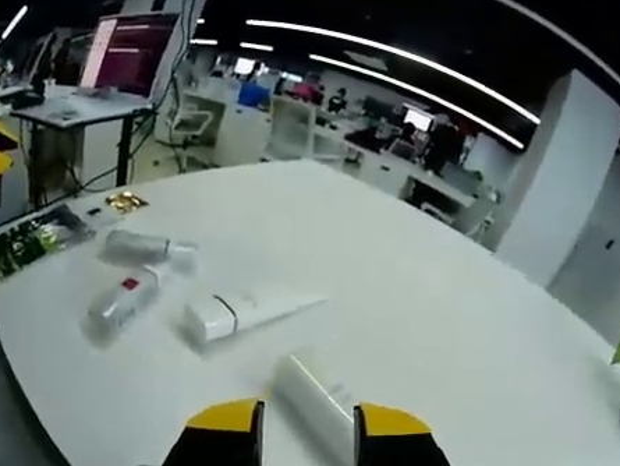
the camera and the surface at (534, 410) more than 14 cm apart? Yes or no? yes
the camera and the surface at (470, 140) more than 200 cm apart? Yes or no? yes
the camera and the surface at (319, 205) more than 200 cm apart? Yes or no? no
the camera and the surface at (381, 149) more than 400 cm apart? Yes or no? no
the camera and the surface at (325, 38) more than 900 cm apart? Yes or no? no
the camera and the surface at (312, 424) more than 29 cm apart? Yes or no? no
